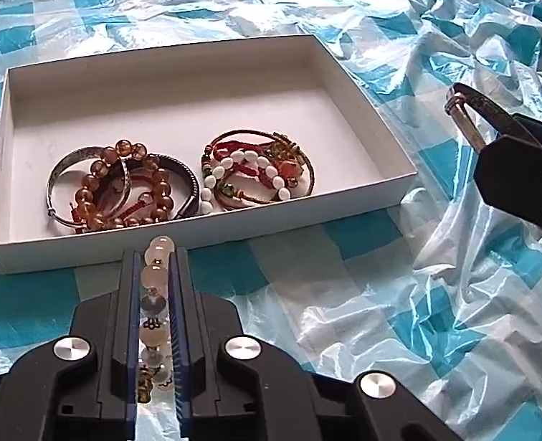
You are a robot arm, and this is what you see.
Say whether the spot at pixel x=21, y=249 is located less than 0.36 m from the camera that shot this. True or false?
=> True.
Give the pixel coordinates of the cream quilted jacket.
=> Can't see any cream quilted jacket.
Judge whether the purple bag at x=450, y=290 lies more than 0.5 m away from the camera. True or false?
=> No purple bag visible.
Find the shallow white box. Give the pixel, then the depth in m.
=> x=208, y=224, 0.265 m
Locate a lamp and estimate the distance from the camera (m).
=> Not in frame.
